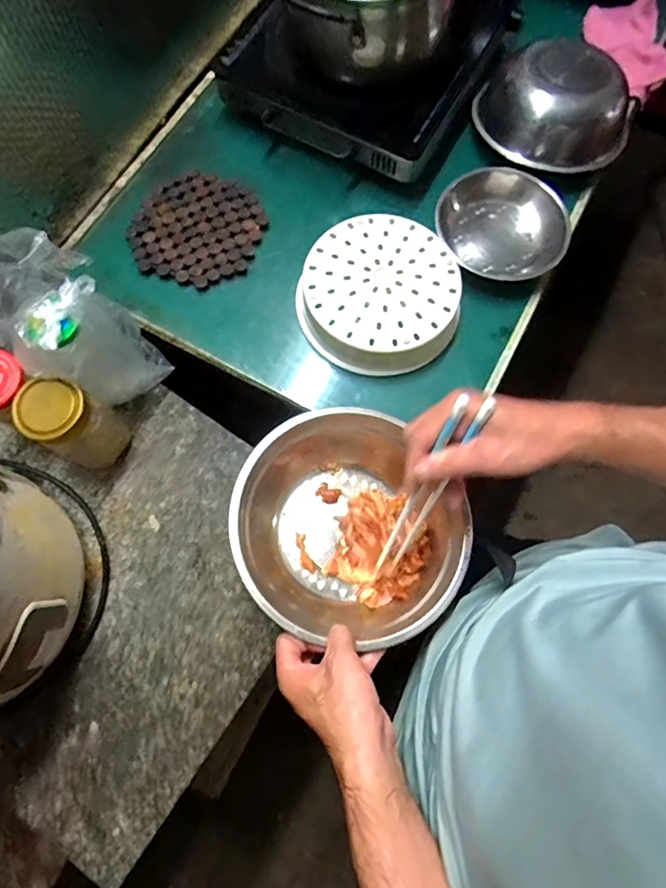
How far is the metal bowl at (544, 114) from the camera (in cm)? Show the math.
Opposite edges: (471, 106), (638, 106)
Physical size ≈ 22.9 cm
Size in pixels = 638 − 471 = 167 px
Focal length ≈ 500 px
Depth = focal length × physical size / size in pixels = 500 × 22.9 / 167 = 68.6 cm
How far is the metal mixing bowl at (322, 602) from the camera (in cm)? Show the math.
Opposite edges: (228, 530), (473, 530)
Physical size ≈ 25.4 cm
Size in pixels = 473 − 228 = 245 px
Depth = focal length × physical size / size in pixels = 500 × 25.4 / 245 = 51.8 cm
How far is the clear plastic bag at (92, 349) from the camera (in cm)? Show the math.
Opposite edges: (41, 296), (126, 403)
Physical size ≈ 14.7 cm
Size in pixels = √((126 − 41)² + (403 − 296)²) = 137 px
Depth = focal length × physical size / size in pixels = 500 × 14.7 / 137 = 53.6 cm
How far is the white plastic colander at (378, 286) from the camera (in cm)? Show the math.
Opposite edges: (294, 296), (461, 296)
Physical size ≈ 20.7 cm
Size in pixels = 461 − 294 = 167 px
Depth = focal length × physical size / size in pixels = 500 × 20.7 / 167 = 62.0 cm
